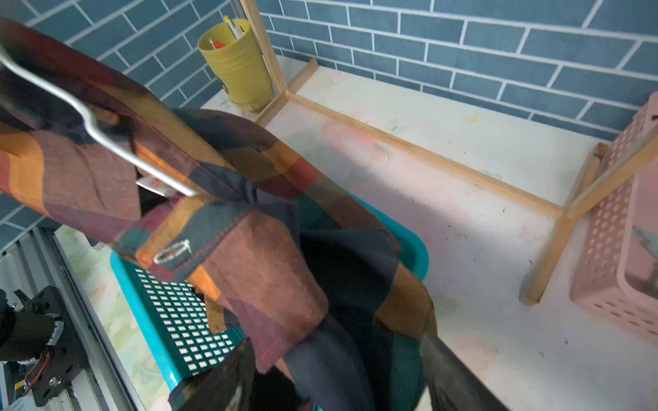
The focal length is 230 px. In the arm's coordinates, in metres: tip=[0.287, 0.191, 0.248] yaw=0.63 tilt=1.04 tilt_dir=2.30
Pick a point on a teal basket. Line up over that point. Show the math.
Teal basket: at (167, 309)
Spot straight below the gripper: (365, 364)
Offset right in the image ≈ -0.239 m
Offset up in the image ≈ 0.053 m
Image right, in the arm's axes = (cos(yaw), sin(yaw)) = (cos(0.63), sin(0.63)) = (0.808, 0.589)
Image up, in the arm's axes = (-sin(yaw), cos(yaw)) = (-0.589, 0.808)
Move = offset right × image right + offset up × image up = -0.239 × (0.808, 0.589) + 0.053 × (-0.589, 0.808) = (-0.224, -0.098) m
Goal = tip + move = (0.287, 0.191) + (-0.224, -0.098) = (0.063, 0.093) m
Distance to move = √((-0.224)² + (-0.098)²) = 0.244 m
Lined up to begin with (within 0.02 m)? 0.244 ≥ 0.02, so no
